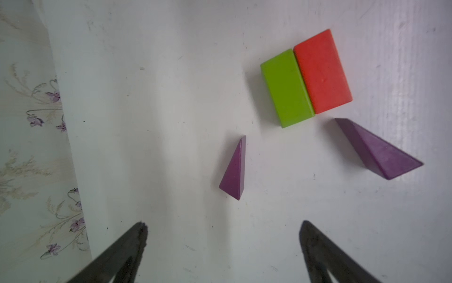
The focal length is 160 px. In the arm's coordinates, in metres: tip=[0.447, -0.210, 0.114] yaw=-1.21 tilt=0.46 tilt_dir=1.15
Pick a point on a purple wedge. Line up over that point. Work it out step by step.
Purple wedge: pixel (234, 173)
Spot straight below the gripper: (252, 170)
Offset right in the picture ≈ -0.014 m
Offset up in the picture ≈ 0.004 m
Picture right, in the arm's axes = (cos(yaw), sin(yaw)) = (cos(-1.21), sin(-1.21)) = (0.353, -0.936)
Picture up, in the arm's axes = (-sin(yaw), cos(yaw)) = (0.936, 0.353)
Move = offset right × picture right + offset up × picture up = -0.014 × (0.353, -0.936) + 0.004 × (0.936, 0.353) = (-0.001, 0.015) m
Target = tip + move = (0.447, -0.210) + (-0.001, 0.015) = (0.446, -0.195) m
Length of the move = √((-0.001)² + 0.015²) = 0.015 m
Lined up already (within 0.02 m)? 0.015 < 0.02, so yes
